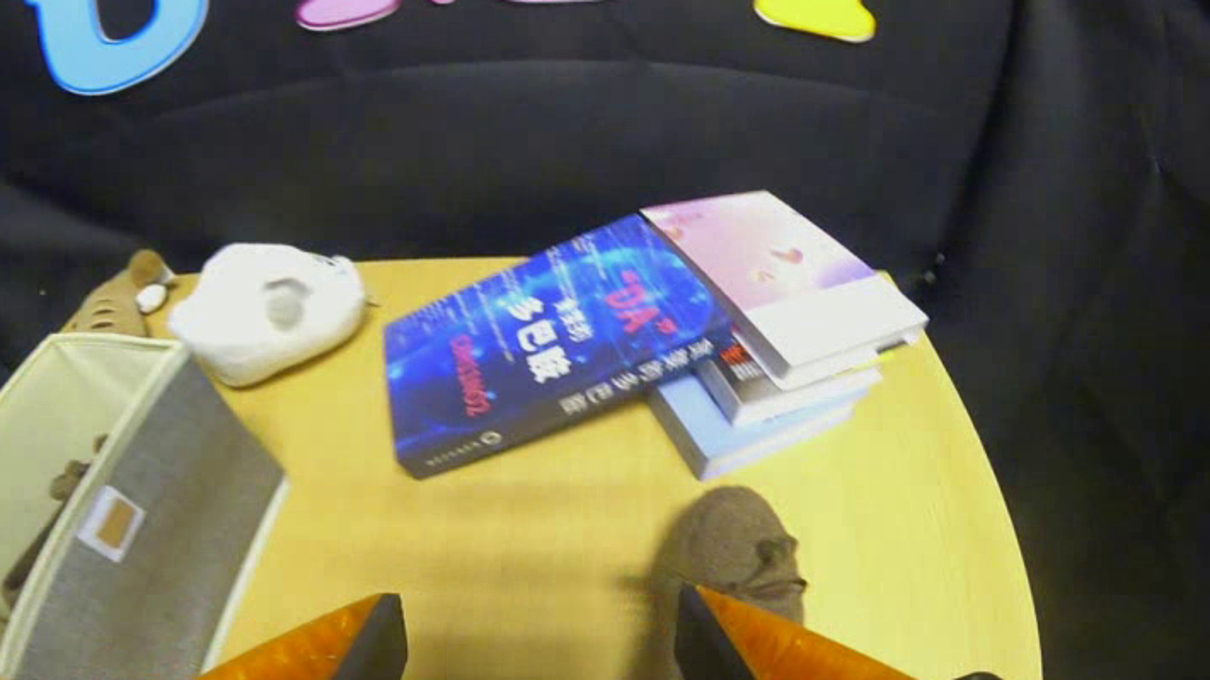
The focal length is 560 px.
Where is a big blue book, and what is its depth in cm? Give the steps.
Pixel: (547, 343)
Opposite edges: (391, 406), (700, 278)
Size in pixels = √((700 − 391)² + (406 − 278)²) = 334 px
True size ≈ 26.8 cm
Depth = focal length × true size ÷ size in pixels = 560 × 26.8 ÷ 334 = 44.9 cm
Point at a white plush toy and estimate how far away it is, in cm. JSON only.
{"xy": [275, 305], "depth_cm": 44.0}
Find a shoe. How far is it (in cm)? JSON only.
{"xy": [728, 544], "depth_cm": 28.9}
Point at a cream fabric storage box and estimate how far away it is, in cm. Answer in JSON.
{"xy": [115, 621], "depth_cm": 22.6}
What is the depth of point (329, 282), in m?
0.49
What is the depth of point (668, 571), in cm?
30.5
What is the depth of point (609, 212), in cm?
67.3
